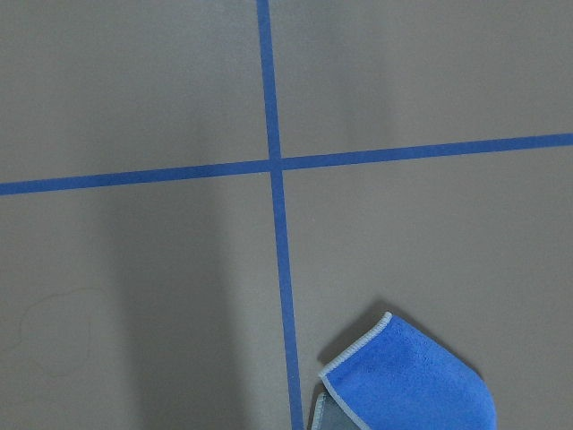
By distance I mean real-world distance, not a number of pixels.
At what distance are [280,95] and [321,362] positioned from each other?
0.228 metres

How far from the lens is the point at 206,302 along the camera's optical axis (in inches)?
13.76

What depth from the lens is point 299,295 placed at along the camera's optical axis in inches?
13.77

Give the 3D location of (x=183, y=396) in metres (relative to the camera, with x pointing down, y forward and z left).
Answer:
(0.155, 0.352, 0.089)

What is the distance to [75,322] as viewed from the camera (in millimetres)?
350

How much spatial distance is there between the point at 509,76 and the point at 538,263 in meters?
0.159

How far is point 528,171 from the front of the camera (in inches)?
13.63

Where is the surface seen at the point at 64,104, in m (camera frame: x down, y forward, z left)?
(-0.091, 0.344, 0.185)

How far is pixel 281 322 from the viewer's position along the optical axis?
350 millimetres

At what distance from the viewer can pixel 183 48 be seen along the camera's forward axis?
0.343m

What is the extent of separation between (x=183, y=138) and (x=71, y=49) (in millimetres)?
118

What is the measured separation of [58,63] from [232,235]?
0.203m

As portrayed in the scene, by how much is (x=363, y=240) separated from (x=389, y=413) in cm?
14.1

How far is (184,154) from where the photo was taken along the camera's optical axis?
0.345m

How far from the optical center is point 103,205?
1.137 feet

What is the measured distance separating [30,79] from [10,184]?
0.089m

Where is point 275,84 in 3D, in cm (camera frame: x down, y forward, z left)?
(-10.7, 34.4, 1.0)

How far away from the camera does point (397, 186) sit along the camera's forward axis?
346 mm
